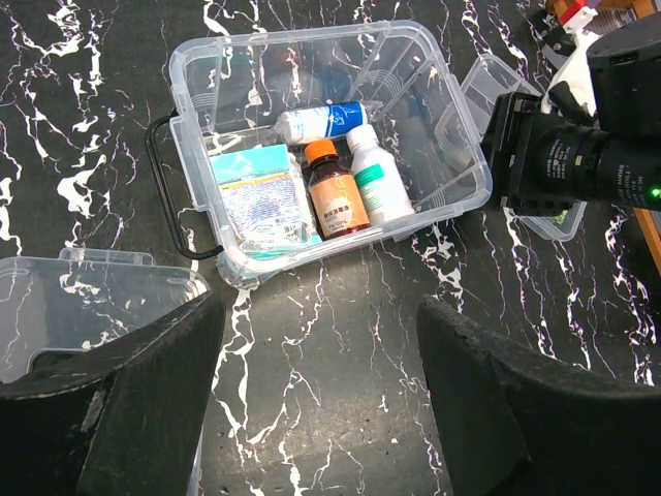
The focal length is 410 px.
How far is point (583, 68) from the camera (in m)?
0.314
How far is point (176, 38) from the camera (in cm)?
39.8
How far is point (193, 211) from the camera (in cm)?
36.7
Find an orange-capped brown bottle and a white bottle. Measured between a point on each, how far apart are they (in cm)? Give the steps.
Orange-capped brown bottle: pixel (341, 211), depth ≈ 36.0 cm
White bottle: pixel (375, 171), depth ≈ 37.9 cm
Offset in the image plane ≈ 5.1 cm
Depth offset = 37.9 − 36.0 = 1.9 cm
Distance = √(offset in the image plane² + depth offset²) = √(5.1² + 1.9²) = 5.4 cm
